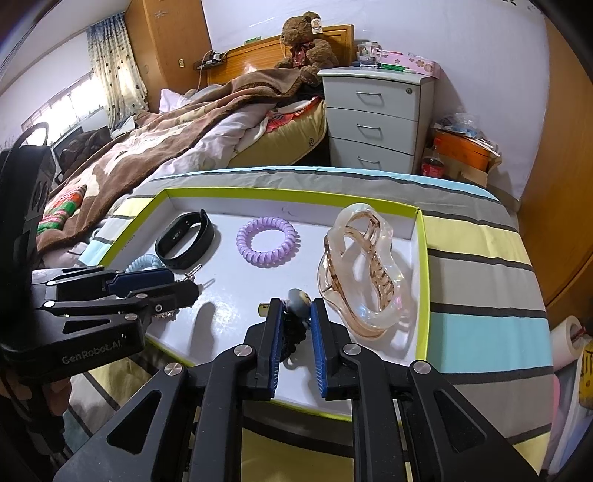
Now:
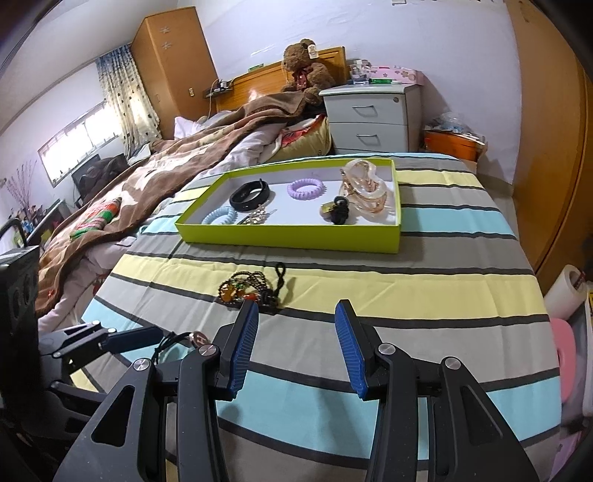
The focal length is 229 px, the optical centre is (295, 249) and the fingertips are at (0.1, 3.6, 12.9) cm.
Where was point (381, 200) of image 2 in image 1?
[388, 316]
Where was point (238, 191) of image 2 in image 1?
[171, 227]
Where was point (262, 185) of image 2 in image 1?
[202, 225]
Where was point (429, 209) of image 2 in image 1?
[461, 317]
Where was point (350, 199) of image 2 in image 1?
[329, 298]
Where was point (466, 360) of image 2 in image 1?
out of view
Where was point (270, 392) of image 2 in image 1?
out of view
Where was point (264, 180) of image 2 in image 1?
[207, 214]
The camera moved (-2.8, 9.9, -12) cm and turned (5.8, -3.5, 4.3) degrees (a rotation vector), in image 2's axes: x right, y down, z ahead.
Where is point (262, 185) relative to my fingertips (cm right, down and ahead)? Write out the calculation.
Match in image 1: (202, 225)
Lens distortion: small
Corrected for the turn = (202, 225) rotated by (-5.8, 3.5, -4.3) degrees = (218, 255)
Parallax in y = 255 - 185 = 70 px
Pixels from centre = 255 - 249 = 6 px
Depth = (focal length * move down - pixels from centre * move ahead) / parallax = (229 * 9.9 - 6 * (-12)) / 70 = (2267.1 - (-72)) / 70 = 2339.1 / 70 = 33.4 cm
Right of the camera: about -4.8 cm
Down from the camera: about -9.5 cm
Offset = (right, down, depth) - fingertips = (-4.8, -9.5, 33.4) - (0.1, 3.6, 12.9) = (-4.9, -13.1, 20.5) cm
Is that point where the fingertips would close? no
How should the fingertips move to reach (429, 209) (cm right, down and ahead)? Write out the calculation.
Match in image 1: (461, 317)
Lens distortion: too large to triangulate
Estimated depth: about 23.3 cm
Right of the camera: about 15.8 cm
Down from the camera: about -4.6 cm
Offset = (right, down, depth) - fingertips = (15.8, -4.6, 23.3) - (0.1, 3.6, 12.9) = (15.7, -8.2, 10.4) cm
Is that point where the fingertips would close? no
